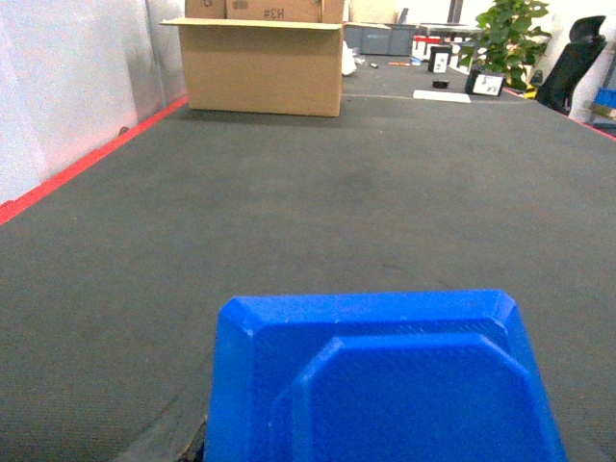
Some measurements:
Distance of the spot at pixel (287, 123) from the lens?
about 109.6 cm
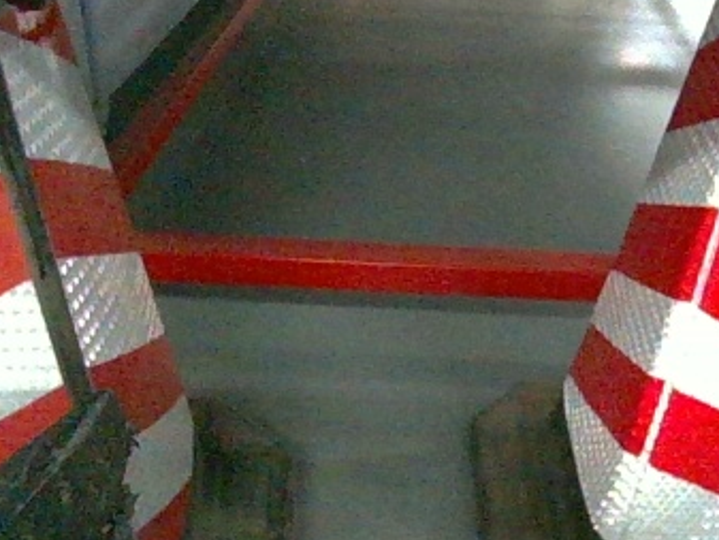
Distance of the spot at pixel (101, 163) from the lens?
about 55.0 cm
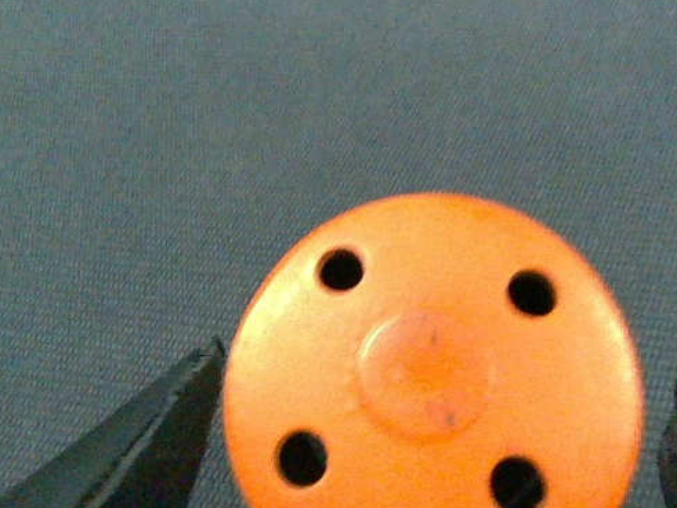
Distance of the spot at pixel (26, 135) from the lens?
about 17.8 cm
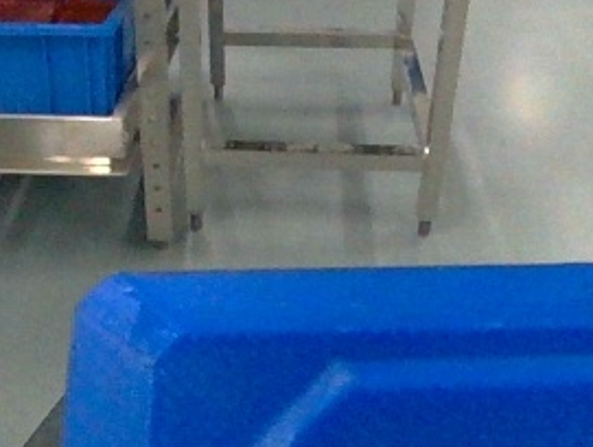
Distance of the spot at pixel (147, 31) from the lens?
about 145.7 cm
